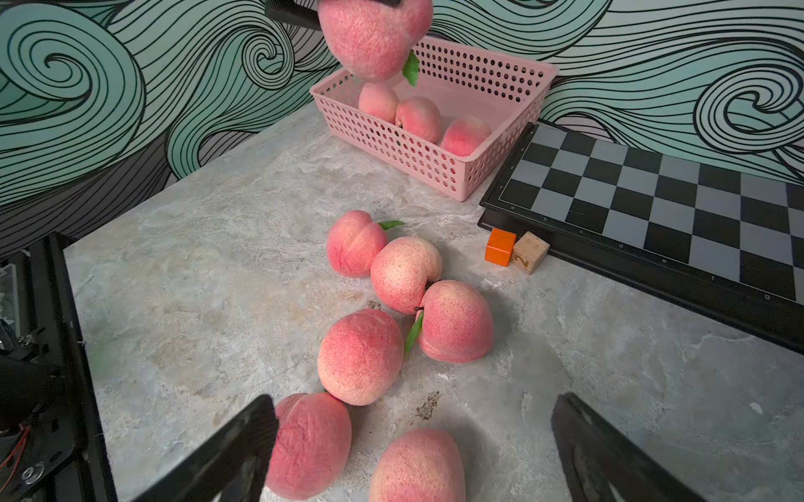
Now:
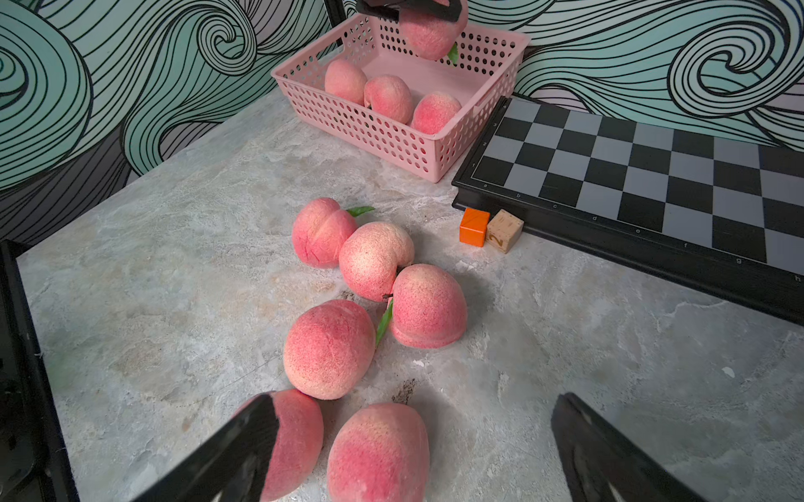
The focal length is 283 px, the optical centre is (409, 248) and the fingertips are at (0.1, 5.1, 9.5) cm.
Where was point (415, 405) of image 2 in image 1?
[439, 417]
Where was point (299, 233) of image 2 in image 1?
[334, 243]
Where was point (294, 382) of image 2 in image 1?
[327, 386]
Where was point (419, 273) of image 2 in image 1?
[451, 289]
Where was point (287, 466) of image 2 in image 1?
[320, 466]
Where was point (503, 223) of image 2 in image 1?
[529, 245]
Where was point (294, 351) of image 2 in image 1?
[330, 356]
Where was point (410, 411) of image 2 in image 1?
[436, 424]
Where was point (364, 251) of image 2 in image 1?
[398, 264]
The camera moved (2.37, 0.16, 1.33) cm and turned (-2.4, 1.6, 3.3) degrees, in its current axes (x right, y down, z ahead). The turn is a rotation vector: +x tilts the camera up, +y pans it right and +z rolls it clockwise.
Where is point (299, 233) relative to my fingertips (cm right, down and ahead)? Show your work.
In image 1: (334, 243)
Lens distortion: small
With the camera's turn undone = (334, 243) rotated by (2.4, -1.6, -3.3) degrees = (325, 236)
Disparity in x = 325 - 299 = 26 px
Pixels from centre = 325 - 409 = -84 px
Depth = (focal length * move right - pixels from centre * move ahead) / disparity = (283 * 2.37 - (-84) * 1.33) / 26 = (670.71 - (-111.72)) / 26 = 782.43 / 26 = 30.1 cm
Right of the camera = (x - centre x) * depth / focal length = (299 - 409) * 30.1 / 283 = -11.7 cm
Down from the camera = (y - centre y) * depth / focal length = (233 - 248) * 30.1 / 283 = -1.6 cm
Offset = (right, down, depth) - fingertips = (-11.7, -1.6, 30.1) - (0.1, 5.1, 9.5) = (-11.8, -6.7, 20.6) cm
Between the fingers? no
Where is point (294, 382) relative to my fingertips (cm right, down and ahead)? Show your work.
In image 1: (327, 386)
Lens distortion: small
With the camera's turn undone = (327, 386) rotated by (2.4, -1.6, -3.3) degrees = (328, 377)
Disparity in x = 328 - 294 = 34 px
Pixels from centre = 328 - 409 = -81 px
Depth = (focal length * move right - pixels from centre * move ahead) / disparity = (283 * 2.37 - (-81) * 1.33) / 34 = (670.71 - (-107.73)) / 34 = 778.44 / 34 = 22.9 cm
Right of the camera ~ -9.4 cm
Down from the camera ~ 10.2 cm
Offset = (right, down, depth) - fingertips = (-9.4, 10.2, 22.9) - (0.1, 5.1, 9.5) = (-9.5, 5.1, 13.4) cm
Between the fingers? no
